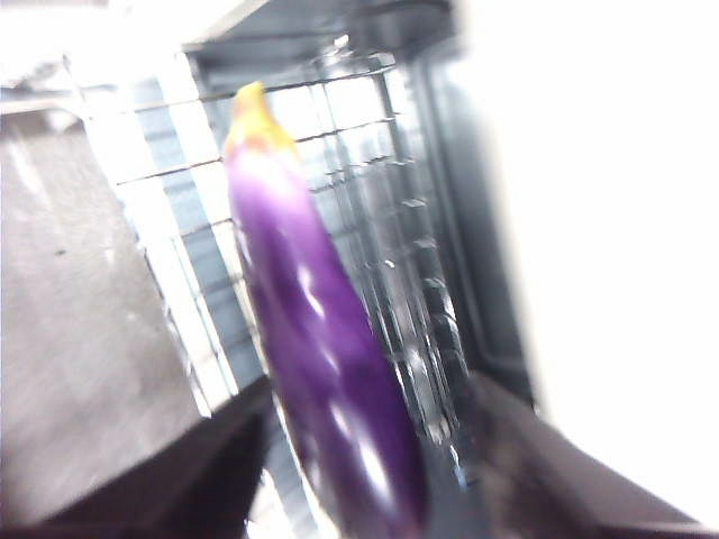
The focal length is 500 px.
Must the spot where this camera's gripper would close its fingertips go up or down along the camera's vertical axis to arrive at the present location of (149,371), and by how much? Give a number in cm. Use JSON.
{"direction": "down", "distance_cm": 2.2}

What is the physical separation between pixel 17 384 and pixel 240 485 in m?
0.169

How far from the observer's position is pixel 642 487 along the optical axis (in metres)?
0.072

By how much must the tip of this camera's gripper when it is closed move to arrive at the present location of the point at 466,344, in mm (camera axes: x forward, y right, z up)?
(235, 69, -24)

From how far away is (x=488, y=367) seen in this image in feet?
1.201

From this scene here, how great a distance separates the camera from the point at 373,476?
0.116 m

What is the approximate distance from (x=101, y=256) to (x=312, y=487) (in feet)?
0.564

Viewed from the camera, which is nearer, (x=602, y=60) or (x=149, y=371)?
(x=602, y=60)

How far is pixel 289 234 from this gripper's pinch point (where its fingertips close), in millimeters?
45

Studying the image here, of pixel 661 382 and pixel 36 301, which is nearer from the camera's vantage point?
pixel 661 382

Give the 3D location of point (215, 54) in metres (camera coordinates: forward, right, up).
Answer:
(0.225, -0.068, 0.095)

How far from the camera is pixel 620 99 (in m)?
0.148

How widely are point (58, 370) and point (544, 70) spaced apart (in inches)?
8.95

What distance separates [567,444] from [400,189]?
253 mm

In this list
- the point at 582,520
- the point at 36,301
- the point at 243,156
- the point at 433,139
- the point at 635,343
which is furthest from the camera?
the point at 433,139

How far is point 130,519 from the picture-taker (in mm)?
67

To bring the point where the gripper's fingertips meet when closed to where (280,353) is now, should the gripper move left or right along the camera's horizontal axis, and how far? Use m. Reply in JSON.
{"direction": "left", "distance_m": 0.023}

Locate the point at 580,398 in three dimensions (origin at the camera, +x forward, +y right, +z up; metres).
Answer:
(0.170, 0.071, -0.044)

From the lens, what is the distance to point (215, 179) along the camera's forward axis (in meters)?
0.233

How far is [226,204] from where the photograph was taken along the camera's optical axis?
23.6cm

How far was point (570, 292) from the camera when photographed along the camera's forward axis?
0.530 ft

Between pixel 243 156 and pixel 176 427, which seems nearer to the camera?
pixel 243 156

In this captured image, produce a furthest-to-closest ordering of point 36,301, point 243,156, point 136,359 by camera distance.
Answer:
point 136,359 > point 36,301 > point 243,156

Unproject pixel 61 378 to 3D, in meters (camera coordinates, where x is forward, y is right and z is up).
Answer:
(0.226, -0.136, -0.049)

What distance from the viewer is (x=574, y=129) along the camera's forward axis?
149 mm

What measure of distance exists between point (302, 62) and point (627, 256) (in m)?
0.199

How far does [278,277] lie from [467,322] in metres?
0.249
